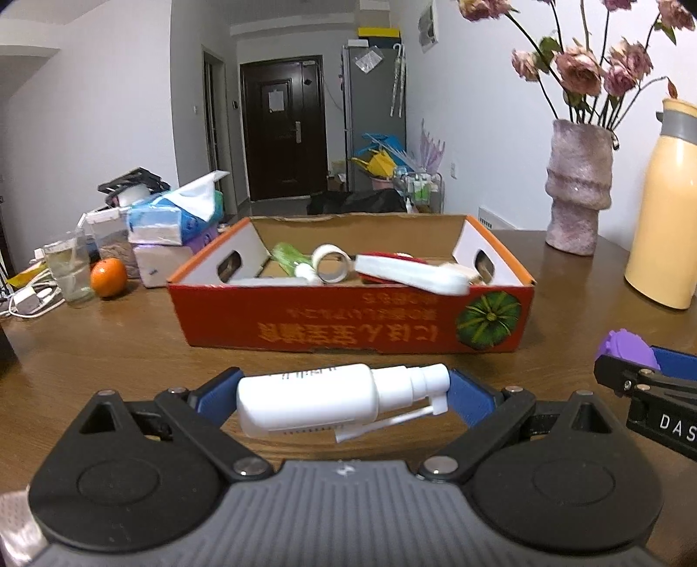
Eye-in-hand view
For point (115, 343) and point (333, 158), which is farther from the camera?
Answer: point (333, 158)
delta depth point (354, 38) vs point (391, 84)?
Answer: 101 centimeters
Please report the distance between the lens and point (398, 56).
Answer: 237 centimeters
Please compute the straight-line distance between point (398, 56) and point (268, 49).
Answer: 232 centimeters
Point (268, 49) — depth?
Answer: 354 centimeters
distance camera point (91, 175)
Answer: 213 centimeters
What is the Euclidean distance between point (115, 343) and point (91, 175)?
Answer: 295 centimeters
